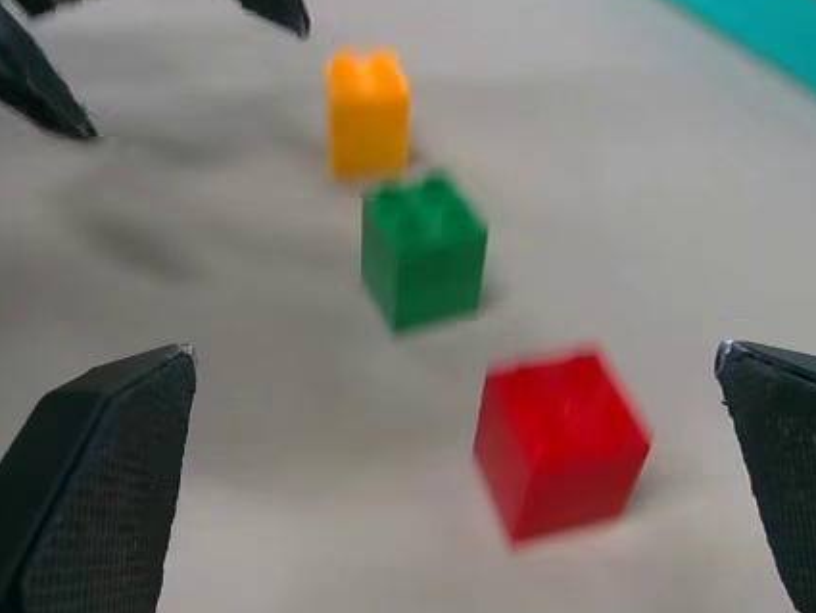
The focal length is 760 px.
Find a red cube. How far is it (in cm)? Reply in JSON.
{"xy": [563, 439], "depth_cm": 16.6}
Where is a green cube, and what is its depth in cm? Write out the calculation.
Position in the image: (423, 233)
Edges: (408, 184), (441, 318)
Size in the image = √((441 - 408)² + (318 - 184)²) = 138 px
True size ≈ 4.3 cm
Distance = focal length × true size / size in the image = 760 × 4.3 / 138 = 23.7 cm
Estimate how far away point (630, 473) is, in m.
0.173
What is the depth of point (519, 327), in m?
0.248
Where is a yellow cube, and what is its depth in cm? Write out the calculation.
Position in the image: (367, 87)
Edges: (368, 56), (368, 177)
Size in the image = 177 - 56 = 121 px
True size ≈ 4.6 cm
Distance = focal length × true size / size in the image = 760 × 4.6 / 121 = 28.9 cm
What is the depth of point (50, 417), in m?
0.071
